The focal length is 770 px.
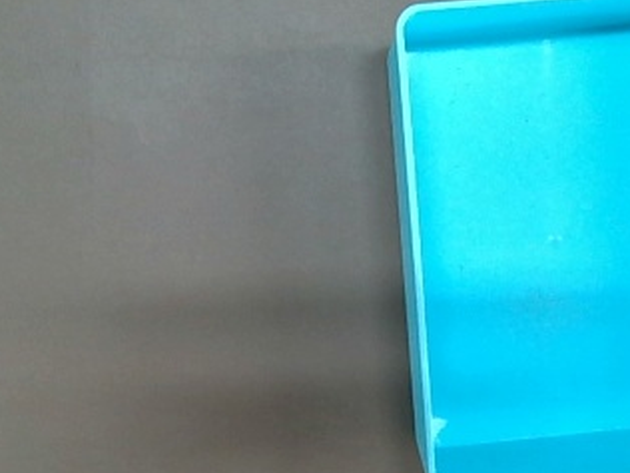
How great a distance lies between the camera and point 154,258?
55.8 centimetres

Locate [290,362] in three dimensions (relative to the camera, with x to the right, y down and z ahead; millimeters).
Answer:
(-19, 94, 573)

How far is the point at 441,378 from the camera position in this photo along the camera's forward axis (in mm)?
577

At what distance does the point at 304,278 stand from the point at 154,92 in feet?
0.560

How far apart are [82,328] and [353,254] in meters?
0.207

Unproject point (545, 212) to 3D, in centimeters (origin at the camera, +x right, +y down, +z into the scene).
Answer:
(16.6, -1.7, 56.7)

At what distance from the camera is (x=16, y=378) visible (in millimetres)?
563

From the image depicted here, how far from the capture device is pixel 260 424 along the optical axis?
0.577 meters

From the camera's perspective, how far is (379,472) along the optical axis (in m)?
0.586

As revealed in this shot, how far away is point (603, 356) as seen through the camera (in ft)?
1.903

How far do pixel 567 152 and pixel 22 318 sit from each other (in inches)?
16.29

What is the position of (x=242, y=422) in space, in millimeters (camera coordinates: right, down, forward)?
(-55, 140, 576)

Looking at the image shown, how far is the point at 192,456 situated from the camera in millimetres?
577

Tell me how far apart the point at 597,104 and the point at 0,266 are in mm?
445

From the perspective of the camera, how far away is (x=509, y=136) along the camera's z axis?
560 millimetres

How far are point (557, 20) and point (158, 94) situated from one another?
0.273 m

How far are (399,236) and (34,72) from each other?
28.5 centimetres

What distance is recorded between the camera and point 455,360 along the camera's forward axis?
576 millimetres
